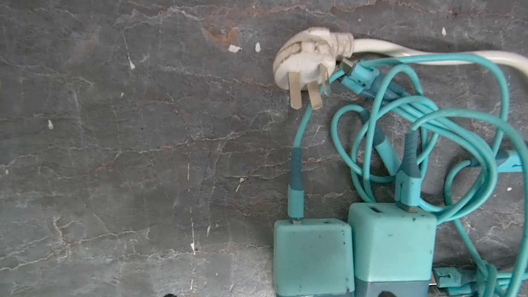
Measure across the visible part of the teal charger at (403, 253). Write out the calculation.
Physical size ~ 4.2 cm
Edges: (353, 253), (433, 253)
Size in the image = 433 - 353 = 80 px
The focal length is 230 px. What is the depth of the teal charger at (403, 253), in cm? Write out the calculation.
Distance from the camera = focal length * physical size / size in the image = 230 * 4.2 / 80 = 12.1 cm
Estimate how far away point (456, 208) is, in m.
0.139
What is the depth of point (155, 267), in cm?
13.4
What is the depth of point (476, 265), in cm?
15.7
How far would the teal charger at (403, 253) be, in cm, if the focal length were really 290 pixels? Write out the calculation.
Distance from the camera = focal length * physical size / size in the image = 290 * 4.2 / 80 = 15.2 cm
